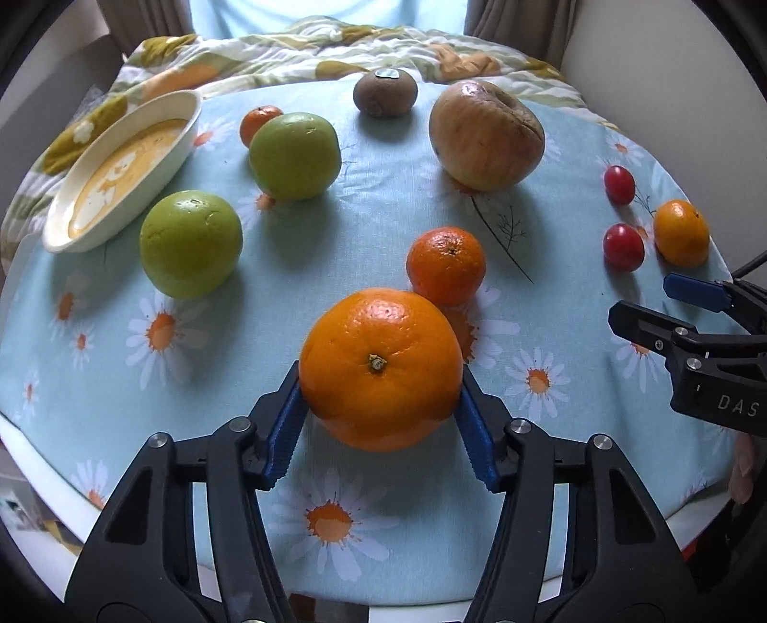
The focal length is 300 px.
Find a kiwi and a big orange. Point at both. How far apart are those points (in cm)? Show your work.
Kiwi: pixel (382, 94), depth ~ 18.3 cm
Big orange: pixel (379, 364), depth ~ 8.6 cm
Difference in the image plane ~ 16.8 cm
Depth difference = 18.3 - 8.6 = 9.7 cm
Distance = sqrt(difference in the image plane**2 + depth difference**2) = sqrt(16.8**2 + 9.7**2) = 19.4 cm
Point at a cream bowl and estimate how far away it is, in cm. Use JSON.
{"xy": [180, 104], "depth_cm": 20.1}
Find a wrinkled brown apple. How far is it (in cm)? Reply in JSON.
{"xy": [488, 139], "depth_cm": 12.8}
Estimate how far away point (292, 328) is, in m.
0.135
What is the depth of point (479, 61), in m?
0.614
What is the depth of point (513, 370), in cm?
12.8
